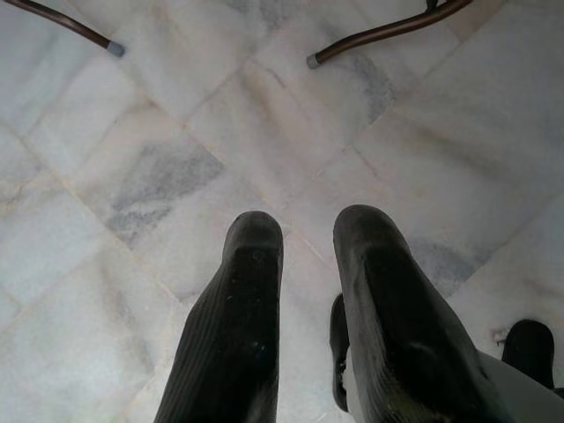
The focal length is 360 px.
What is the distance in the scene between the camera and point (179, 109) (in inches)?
28.70

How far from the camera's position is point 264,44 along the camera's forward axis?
28.95 inches

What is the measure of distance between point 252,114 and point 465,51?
16.90 inches

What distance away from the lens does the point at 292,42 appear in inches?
28.71

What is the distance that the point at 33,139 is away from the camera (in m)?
0.763

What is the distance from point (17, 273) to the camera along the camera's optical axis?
715 millimetres

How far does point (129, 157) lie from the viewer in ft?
2.376

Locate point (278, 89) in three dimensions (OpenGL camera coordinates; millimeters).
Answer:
(-11, 237, -715)

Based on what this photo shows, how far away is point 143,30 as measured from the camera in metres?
0.774

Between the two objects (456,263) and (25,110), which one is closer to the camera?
(456,263)

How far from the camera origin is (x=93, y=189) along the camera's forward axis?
2.371ft

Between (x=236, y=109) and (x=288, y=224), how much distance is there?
251mm

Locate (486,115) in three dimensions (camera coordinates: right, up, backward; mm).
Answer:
(375, 174, -672)

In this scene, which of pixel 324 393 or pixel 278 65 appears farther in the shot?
pixel 278 65

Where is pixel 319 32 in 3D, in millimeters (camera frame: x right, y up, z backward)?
(70, 356, -727)

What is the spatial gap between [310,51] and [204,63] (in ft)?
0.718

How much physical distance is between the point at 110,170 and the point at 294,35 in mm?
460

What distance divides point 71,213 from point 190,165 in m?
0.260

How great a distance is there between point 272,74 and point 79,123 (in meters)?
0.415

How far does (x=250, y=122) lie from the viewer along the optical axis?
0.708 metres

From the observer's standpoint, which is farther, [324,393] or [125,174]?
[125,174]
